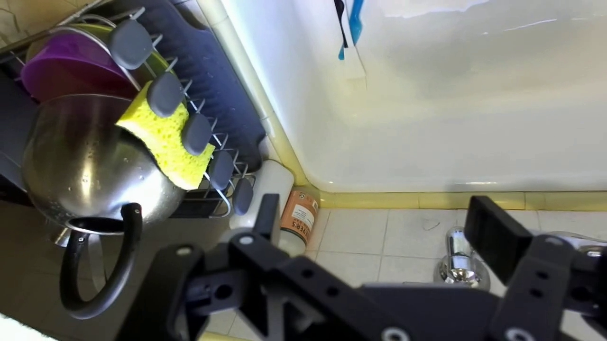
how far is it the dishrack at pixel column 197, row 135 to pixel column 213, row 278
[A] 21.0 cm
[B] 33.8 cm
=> B
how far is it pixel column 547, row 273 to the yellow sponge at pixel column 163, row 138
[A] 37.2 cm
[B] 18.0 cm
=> A
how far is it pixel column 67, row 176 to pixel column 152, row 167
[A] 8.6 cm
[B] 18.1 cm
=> A
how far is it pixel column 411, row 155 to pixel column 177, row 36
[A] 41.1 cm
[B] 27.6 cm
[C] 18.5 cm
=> A
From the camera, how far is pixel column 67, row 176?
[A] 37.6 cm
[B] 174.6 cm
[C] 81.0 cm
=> A
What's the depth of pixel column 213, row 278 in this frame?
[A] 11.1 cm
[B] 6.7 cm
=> A
